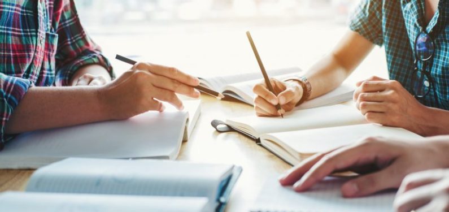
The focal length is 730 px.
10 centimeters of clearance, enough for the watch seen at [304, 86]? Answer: yes
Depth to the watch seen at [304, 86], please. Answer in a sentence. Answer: It's 119.1 centimeters away.
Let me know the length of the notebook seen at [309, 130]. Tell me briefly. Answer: Maybe 27.0 centimeters.
